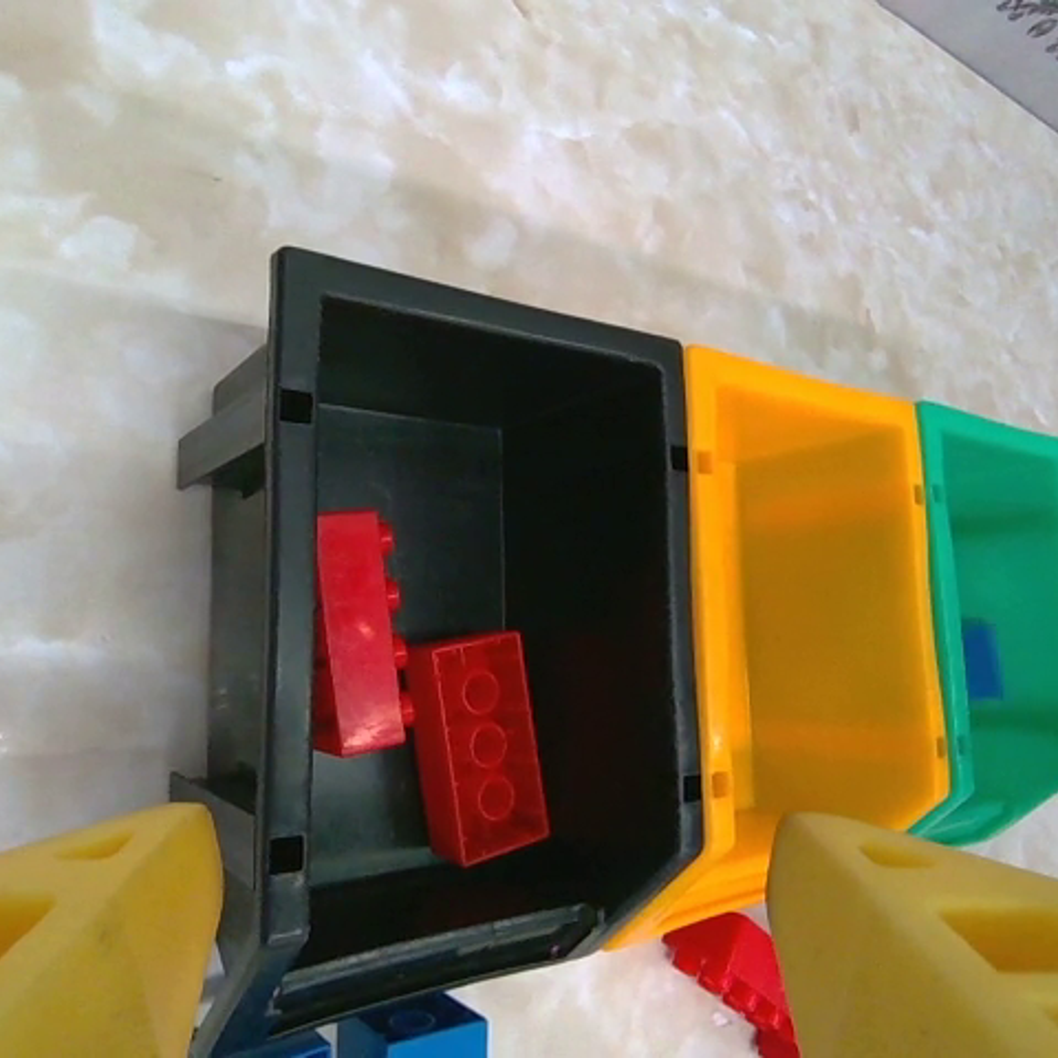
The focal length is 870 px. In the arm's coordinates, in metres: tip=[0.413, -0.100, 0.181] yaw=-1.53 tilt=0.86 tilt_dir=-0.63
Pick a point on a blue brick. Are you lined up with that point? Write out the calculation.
Blue brick: pixel (430, 1026)
Spot straight below the gripper: (125, 757)
Gap right in the picture ≈ 0.077 m
Gap up in the picture ≈ -0.071 m
Picture right, in the arm's axes = (cos(yaw), sin(yaw)) = (cos(-1.53), sin(-1.53)) = (0.041, -0.999)
Picture up, in the arm's axes = (-sin(yaw), cos(yaw)) = (0.999, 0.041)
Move = gap right · picture right + gap up · picture up = 0.077 · (0.041, -0.999) + (-0.071) · (0.999, 0.041) = (-0.068, -0.080) m
Target = tip + move = (0.413, -0.100) + (-0.068, -0.080) = (0.345, -0.180) m
Distance to move = √((-0.068)² + (-0.080)²) = 0.105 m
Lined up (within 0.02 m)? 0.105 ≥ 0.02, so no
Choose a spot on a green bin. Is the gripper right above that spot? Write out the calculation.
Green bin: pixel (1003, 549)
Spot straight below the gripper: (125, 757)
Gap right in the picture ≈ 0.355 m
Gap up in the picture ≈ 0.083 m
Picture right, in the arm's axes = (cos(yaw), sin(yaw)) = (cos(-1.53), sin(-1.53)) = (0.041, -0.999)
Picture up, in the arm's axes = (-sin(yaw), cos(yaw)) = (0.999, 0.041)
Move = gap right · picture right + gap up · picture up = 0.355 · (0.041, -0.999) + 0.083 · (0.999, 0.041) = (0.097, -0.351) m
Target = tip + move = (0.413, -0.100) + (0.097, -0.351) = (0.510, -0.451) m
Distance to move = √(0.097² + (-0.351)²) = 0.364 m
Lined up (within 0.02 m)? 0.364 ≥ 0.02, so no
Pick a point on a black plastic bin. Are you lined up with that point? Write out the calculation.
Black plastic bin: pixel (510, 435)
Spot straight below the gripper: (125, 757)
Gap right in the picture ≈ 0.113 m
Gap up in the picture ≈ 0.104 m
Picture right, in the arm's axes = (cos(yaw), sin(yaw)) = (cos(-1.53), sin(-1.53)) = (0.041, -0.999)
Picture up, in the arm's axes = (-sin(yaw), cos(yaw)) = (0.999, 0.041)
Move = gap right · picture right + gap up · picture up = 0.113 · (0.041, -0.999) + 0.104 · (0.999, 0.041) = (0.109, -0.109) m
Target = tip + move = (0.413, -0.100) + (0.109, -0.109) = (0.522, -0.209) m
Distance to move = √(0.109² + (-0.109)²) = 0.154 m
Lined up (within 0.02 m)? 0.154 ≥ 0.02, so no
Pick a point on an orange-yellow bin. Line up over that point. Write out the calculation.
Orange-yellow bin: pixel (814, 622)
Spot straight below the gripper: (125, 757)
Gap right in the picture ≈ 0.239 m
Gap up in the picture ≈ 0.045 m
Picture right, in the arm's axes = (cos(yaw), sin(yaw)) = (cos(-1.53), sin(-1.53)) = (0.041, -0.999)
Picture up, in the arm's axes = (-sin(yaw), cos(yaw)) = (0.999, 0.041)
Move = gap right · picture right + gap up · picture up = 0.239 · (0.041, -0.999) + 0.045 · (0.999, 0.041) = (0.055, -0.237) m
Target = tip + move = (0.413, -0.100) + (0.055, -0.237) = (0.468, -0.337) m
Distance to move = √(0.055² + (-0.237)²) = 0.243 m
Lined up before the move (within 0.02 m)? 0.243 ≥ 0.02, so no
